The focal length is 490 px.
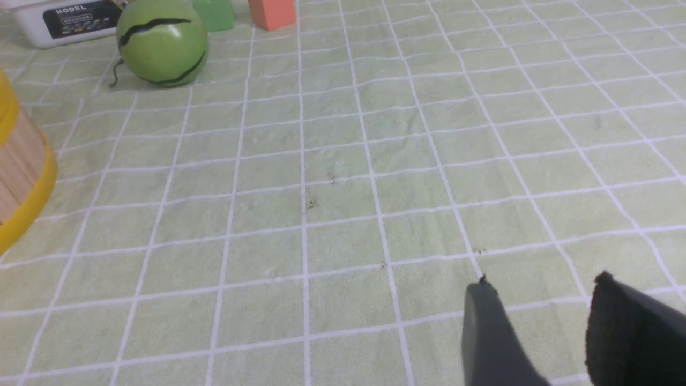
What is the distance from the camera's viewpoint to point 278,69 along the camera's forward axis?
1.500 ft

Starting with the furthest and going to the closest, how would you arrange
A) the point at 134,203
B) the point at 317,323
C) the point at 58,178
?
the point at 58,178 > the point at 134,203 > the point at 317,323

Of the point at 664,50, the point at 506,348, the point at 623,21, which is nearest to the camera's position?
the point at 506,348

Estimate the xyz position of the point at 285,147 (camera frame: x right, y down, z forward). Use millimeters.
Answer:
(-52, -41, 368)

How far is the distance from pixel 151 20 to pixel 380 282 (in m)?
0.293

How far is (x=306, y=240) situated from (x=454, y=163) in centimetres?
11.7

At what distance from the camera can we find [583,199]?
29.9 cm

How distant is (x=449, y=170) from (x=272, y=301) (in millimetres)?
147

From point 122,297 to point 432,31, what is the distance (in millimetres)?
366

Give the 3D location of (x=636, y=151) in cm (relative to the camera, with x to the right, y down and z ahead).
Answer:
(18.9, -3.3, 32.6)

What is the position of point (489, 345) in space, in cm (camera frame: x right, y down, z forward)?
(2.4, 2.6, 8.7)

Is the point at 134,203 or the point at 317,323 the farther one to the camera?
the point at 134,203

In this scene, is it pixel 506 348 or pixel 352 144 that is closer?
pixel 506 348

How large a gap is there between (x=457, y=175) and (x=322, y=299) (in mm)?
129

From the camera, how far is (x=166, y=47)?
0.405 meters

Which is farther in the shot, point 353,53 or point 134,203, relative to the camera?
point 353,53

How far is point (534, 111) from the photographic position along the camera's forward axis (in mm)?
370

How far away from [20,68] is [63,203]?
26.3 cm

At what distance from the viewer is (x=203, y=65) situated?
0.441 meters

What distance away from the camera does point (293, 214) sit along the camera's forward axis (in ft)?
1.028

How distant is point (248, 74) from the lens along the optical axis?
45.4 centimetres

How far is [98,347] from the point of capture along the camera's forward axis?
25.5cm

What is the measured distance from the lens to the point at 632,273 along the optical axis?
0.257 metres
